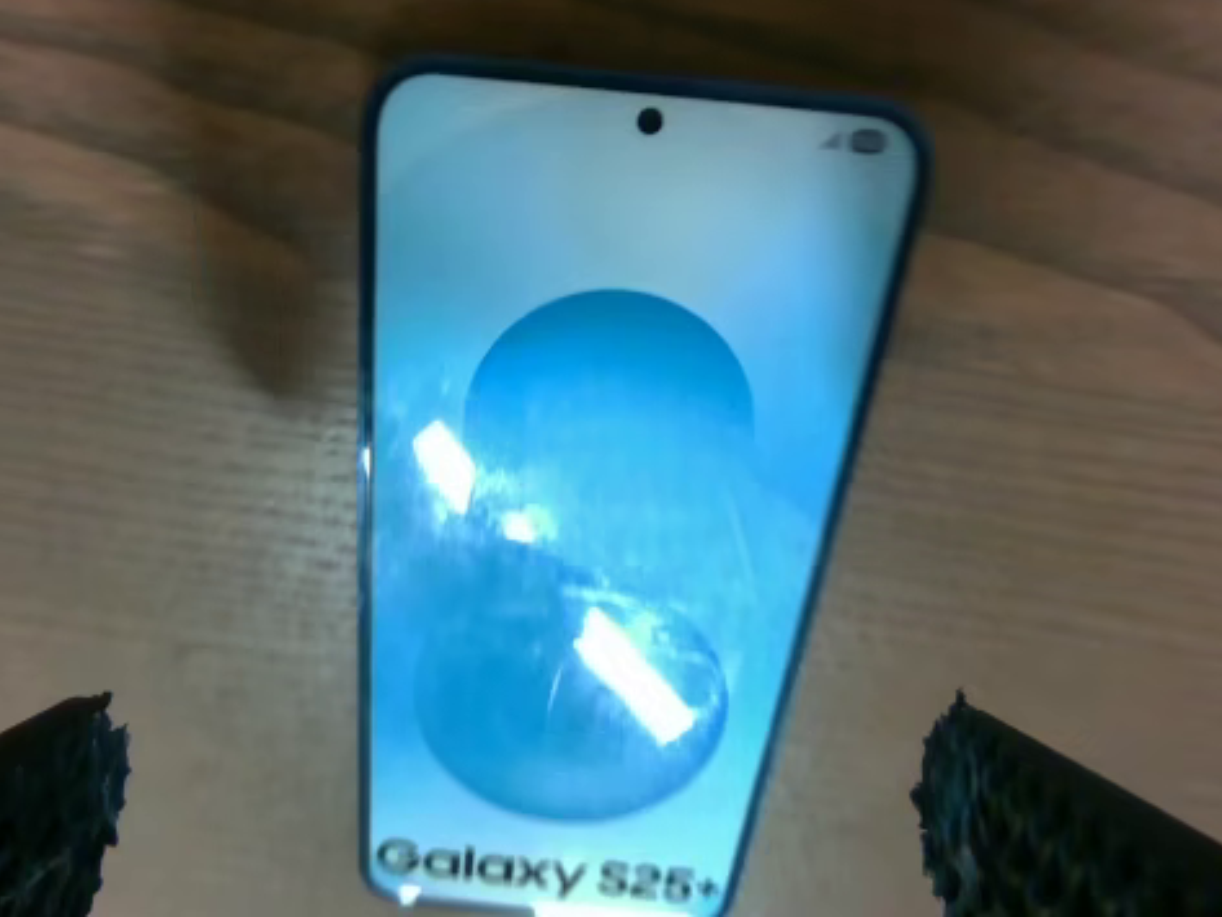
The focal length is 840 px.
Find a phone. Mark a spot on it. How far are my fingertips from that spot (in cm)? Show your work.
Where the fingertips would meet: at (520, 750), depth ≈ 9.5 cm
Phone: at (639, 233), depth ≈ 11.1 cm
Ahead = object depth − fingertip depth = 11.1 − 9.5 = 1.6 cm
Right of the fingertips ≈ 1.6 cm
Down from the fingertips ≈ -6.3 cm
Straight-line distance = √(ahead² + right² + down²) = √(1.6² + 1.6² + (-6.3)²) = 6.7 cm
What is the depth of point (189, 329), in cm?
12.7
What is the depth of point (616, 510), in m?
0.129
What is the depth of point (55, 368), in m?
0.130
